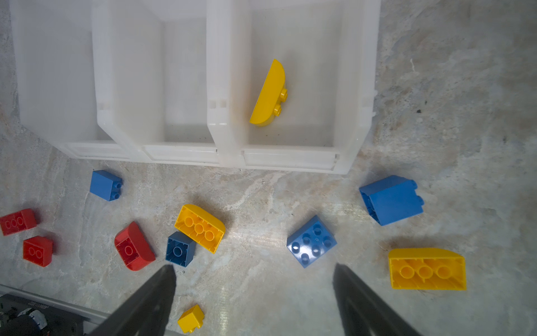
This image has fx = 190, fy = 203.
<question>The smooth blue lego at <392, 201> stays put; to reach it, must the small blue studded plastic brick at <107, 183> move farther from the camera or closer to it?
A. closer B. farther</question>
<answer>A</answer>
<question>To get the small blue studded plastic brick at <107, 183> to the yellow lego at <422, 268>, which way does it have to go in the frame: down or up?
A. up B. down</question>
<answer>B</answer>
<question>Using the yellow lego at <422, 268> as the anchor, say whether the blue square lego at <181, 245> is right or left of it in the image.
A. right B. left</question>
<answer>B</answer>
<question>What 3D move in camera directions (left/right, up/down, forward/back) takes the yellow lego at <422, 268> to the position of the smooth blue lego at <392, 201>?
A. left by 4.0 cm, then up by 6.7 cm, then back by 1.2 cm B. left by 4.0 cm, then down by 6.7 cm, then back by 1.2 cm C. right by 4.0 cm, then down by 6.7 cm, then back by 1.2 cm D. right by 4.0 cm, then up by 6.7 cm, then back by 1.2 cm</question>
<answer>A</answer>
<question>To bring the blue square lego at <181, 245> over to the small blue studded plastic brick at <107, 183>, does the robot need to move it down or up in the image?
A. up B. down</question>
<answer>A</answer>
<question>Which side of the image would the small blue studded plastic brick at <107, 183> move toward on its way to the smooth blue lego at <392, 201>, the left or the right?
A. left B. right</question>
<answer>B</answer>
